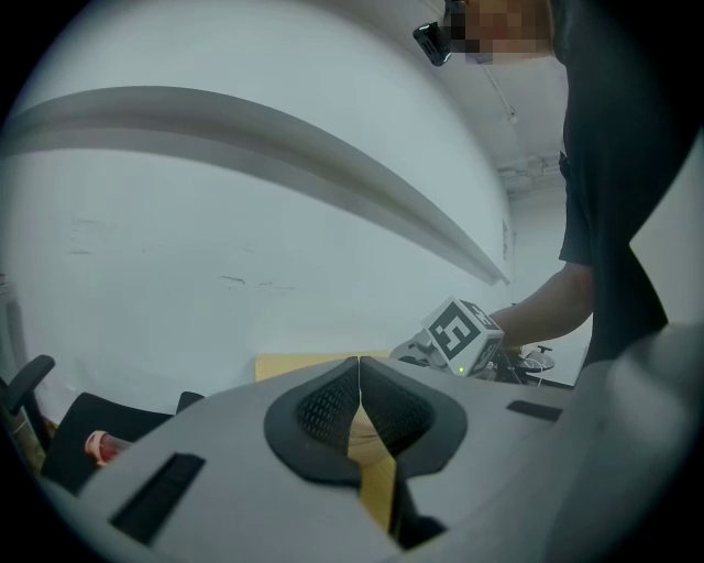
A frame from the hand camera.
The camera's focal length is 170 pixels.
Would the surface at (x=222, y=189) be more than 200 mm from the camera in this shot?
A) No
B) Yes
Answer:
B
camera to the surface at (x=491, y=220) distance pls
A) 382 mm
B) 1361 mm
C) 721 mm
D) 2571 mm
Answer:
B
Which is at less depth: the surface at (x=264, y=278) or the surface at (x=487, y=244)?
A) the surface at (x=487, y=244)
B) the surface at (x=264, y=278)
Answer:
B
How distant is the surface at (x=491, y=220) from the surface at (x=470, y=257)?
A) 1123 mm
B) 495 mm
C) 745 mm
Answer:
B
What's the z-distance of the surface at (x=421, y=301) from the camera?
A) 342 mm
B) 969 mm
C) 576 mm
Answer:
B
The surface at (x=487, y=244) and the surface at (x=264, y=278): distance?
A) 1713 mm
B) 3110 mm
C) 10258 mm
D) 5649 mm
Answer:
A
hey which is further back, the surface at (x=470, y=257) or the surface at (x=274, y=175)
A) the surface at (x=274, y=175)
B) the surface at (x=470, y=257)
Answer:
B
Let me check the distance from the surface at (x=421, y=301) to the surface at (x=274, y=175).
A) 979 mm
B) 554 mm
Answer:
A
